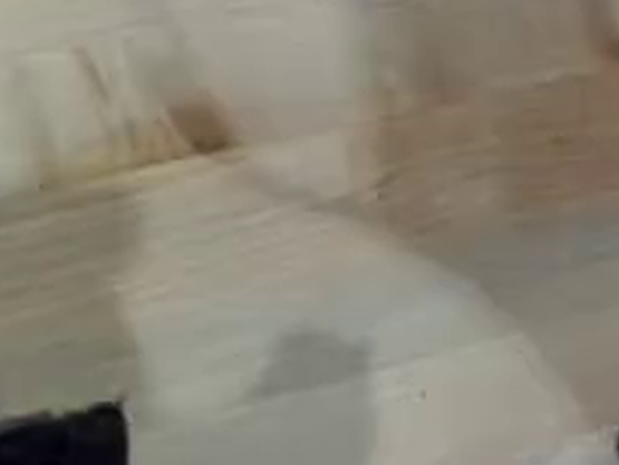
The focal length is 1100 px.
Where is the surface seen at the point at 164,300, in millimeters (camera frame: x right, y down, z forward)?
(-52, 24, 391)

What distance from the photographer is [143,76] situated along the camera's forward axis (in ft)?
1.290

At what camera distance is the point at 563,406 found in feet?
1.470

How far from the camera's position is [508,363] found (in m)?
0.440

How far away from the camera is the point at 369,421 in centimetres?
41.8

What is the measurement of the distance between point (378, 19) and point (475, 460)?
171mm

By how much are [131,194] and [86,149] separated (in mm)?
22

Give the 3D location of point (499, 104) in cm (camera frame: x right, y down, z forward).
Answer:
(7.0, -4.8, 44.5)

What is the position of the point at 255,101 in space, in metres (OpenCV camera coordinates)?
(-0.021, -0.047, 0.408)

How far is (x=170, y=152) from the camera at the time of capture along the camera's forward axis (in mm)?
395

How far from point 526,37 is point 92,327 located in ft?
0.661

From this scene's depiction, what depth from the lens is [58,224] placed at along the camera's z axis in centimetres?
37.9

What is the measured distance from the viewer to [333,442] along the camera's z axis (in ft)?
1.352

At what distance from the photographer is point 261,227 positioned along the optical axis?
1.332 feet

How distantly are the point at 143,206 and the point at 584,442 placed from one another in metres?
0.199

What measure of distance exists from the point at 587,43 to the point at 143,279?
0.199m

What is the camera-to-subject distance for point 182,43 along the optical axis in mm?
399

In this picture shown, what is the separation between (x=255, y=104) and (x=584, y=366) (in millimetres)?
167
